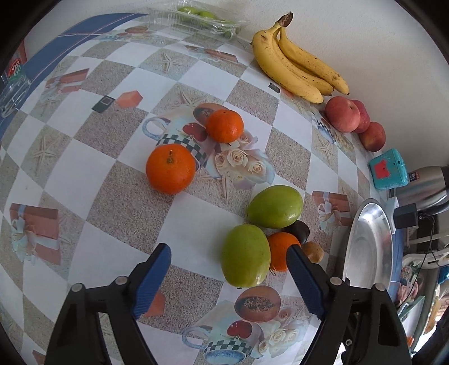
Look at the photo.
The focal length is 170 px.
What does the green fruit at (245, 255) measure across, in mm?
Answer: approx. 38 mm
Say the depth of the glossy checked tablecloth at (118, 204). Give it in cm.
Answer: approx. 12.5 cm
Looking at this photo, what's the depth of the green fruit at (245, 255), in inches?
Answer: approx. 4.6 in
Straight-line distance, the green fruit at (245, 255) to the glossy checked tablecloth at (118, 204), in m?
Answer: approx. 0.111 m
